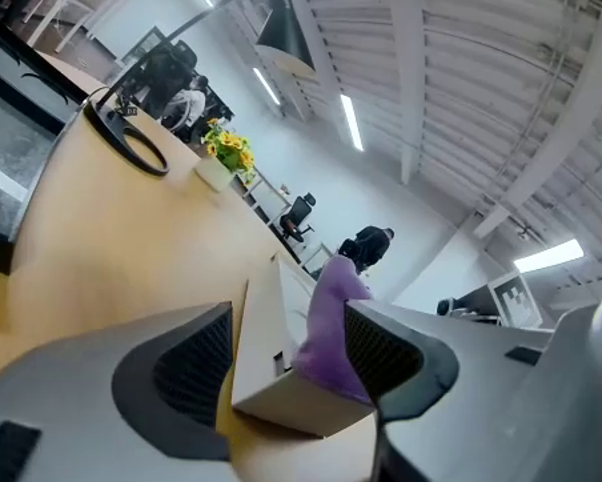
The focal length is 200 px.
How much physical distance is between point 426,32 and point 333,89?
2.207 m

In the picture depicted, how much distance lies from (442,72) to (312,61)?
92.95 inches

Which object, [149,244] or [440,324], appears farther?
[149,244]

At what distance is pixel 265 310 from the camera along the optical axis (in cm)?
26.0

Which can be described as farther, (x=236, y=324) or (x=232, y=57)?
(x=232, y=57)

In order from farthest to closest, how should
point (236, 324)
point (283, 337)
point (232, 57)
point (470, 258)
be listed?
point (232, 57) → point (470, 258) → point (236, 324) → point (283, 337)

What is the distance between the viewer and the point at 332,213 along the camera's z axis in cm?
406.1

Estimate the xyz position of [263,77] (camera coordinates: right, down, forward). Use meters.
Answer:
(-0.920, -3.915, 3.828)

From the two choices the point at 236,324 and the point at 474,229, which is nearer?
the point at 236,324

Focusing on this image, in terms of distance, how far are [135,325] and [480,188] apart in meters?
3.737

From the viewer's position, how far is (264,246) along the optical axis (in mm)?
618

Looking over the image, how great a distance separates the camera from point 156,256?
0.714 ft

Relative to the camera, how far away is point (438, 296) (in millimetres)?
3023

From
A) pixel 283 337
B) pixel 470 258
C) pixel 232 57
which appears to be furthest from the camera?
pixel 232 57

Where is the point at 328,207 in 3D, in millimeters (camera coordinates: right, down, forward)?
(569, -693, 4114)

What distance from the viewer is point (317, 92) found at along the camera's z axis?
3.735 metres

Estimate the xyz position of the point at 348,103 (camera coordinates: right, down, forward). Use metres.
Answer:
(0.706, -1.948, 2.422)

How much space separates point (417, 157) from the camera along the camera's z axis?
10.066 ft

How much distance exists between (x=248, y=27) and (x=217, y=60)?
1146mm

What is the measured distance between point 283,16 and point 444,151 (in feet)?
10.726

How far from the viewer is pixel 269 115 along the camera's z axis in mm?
4647

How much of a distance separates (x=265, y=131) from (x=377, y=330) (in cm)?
556.8

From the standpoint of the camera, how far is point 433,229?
3317 mm
